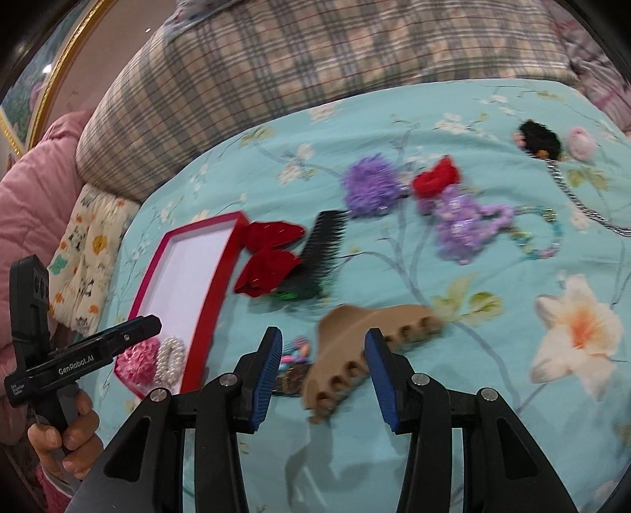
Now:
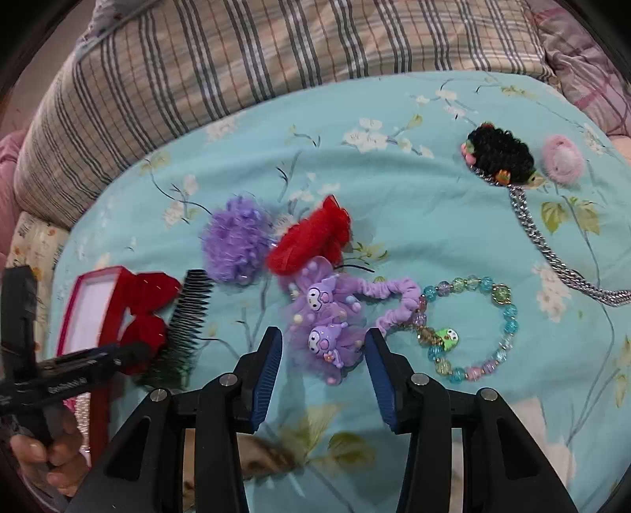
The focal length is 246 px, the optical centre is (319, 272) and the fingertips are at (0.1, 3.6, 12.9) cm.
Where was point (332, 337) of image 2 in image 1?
[468, 227]
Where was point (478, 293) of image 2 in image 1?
[535, 214]
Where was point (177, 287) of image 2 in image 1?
[300, 229]
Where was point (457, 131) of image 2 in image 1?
[510, 125]
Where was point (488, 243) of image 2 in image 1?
[538, 189]
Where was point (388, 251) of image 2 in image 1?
[484, 190]
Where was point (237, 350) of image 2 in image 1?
[388, 255]
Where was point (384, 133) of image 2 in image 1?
[463, 123]
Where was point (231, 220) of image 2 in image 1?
[370, 169]
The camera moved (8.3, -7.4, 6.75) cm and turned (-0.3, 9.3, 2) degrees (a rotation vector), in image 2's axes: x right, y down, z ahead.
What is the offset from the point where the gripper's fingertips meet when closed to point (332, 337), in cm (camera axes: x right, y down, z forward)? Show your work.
In image 1: (468, 227)
Lens distortion: too large to triangulate
Estimated depth ≈ 11.9 cm
Right of the camera ≈ 0.7 cm
Down from the camera ≈ 3.3 cm
Offset = (right, down, depth) - fingertips = (0.7, 3.3, 11.9) - (0.1, 3.6, 12.9) = (0.6, -0.3, -1.0) cm
If I closed now, would that point be between the fingertips? yes
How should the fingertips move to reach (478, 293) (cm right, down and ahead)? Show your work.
In image 1: (535, 214)
Lens distortion: too large to triangulate
Estimated depth ≈ 11.9 cm
Right of the camera ≈ 9.1 cm
Down from the camera ≈ 1.2 cm
Offset = (right, down, depth) - fingertips = (9.1, 1.2, 11.9) - (0.1, 3.6, 12.9) = (9.0, -2.4, -1.0) cm
If I closed now, would that point be between the fingertips? no
